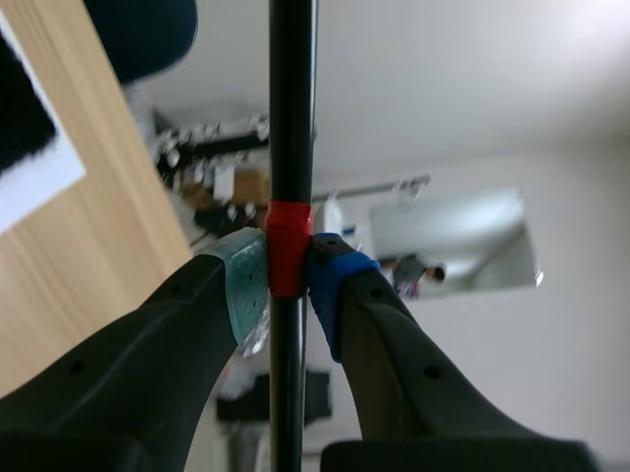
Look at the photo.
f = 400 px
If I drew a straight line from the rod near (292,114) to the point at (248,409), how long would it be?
226 centimetres
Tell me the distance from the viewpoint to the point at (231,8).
130 centimetres
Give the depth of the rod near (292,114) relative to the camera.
11 centimetres
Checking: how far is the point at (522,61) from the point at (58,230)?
191 centimetres
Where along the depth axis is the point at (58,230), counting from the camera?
36 centimetres
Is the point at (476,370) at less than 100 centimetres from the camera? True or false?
false
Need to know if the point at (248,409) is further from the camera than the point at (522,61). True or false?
true
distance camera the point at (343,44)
151 centimetres
